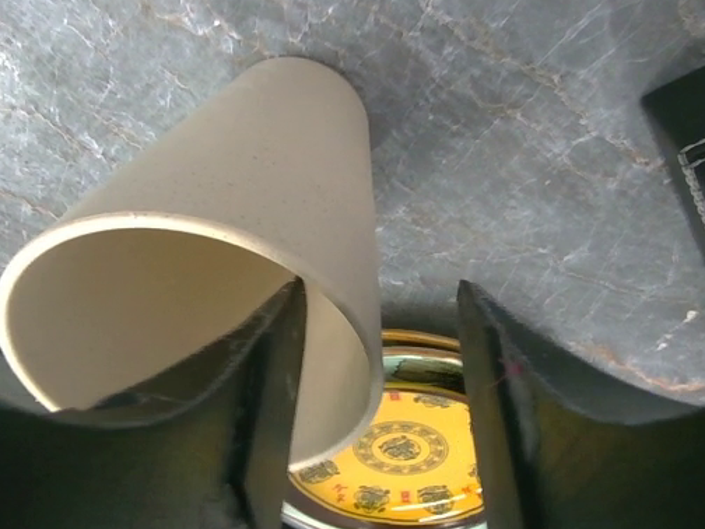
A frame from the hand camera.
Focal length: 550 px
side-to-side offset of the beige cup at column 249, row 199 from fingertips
Around 2.7 cm left.
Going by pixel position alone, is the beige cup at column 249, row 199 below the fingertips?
No.
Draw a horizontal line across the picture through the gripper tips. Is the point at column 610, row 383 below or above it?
In the picture, the point at column 610, row 383 is below the gripper tips.
